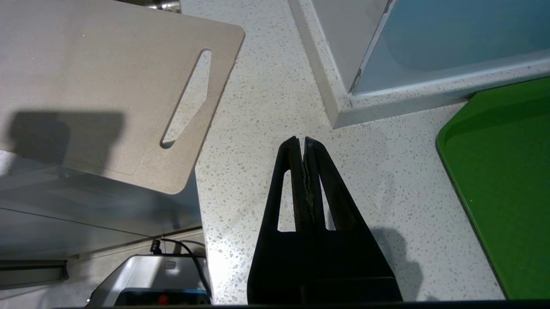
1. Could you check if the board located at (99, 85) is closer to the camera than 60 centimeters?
Yes
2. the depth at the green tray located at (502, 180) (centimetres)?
29.7 centimeters
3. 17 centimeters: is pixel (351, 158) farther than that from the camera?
Yes
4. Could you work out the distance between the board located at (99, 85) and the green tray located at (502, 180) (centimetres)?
48.0 centimeters
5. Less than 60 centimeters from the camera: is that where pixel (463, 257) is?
Yes
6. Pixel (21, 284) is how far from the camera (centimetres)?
89.4 centimeters
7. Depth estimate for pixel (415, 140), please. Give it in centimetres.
31.3 centimeters
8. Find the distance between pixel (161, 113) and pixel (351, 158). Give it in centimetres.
22.5 centimeters
